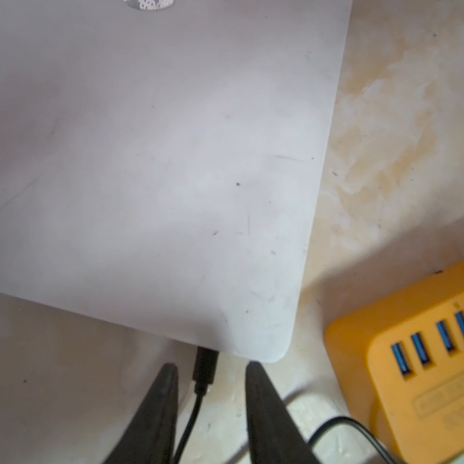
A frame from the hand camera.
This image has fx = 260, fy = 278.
Does the boxy orange power strip lie on the left-hand or right-hand side of the gripper?
Options: right | left
right
If I'm looking through this camera, how far away is the boxy orange power strip?
Options: 20.1 cm | 10.0 cm | 14.2 cm | 28.5 cm
10.0 cm
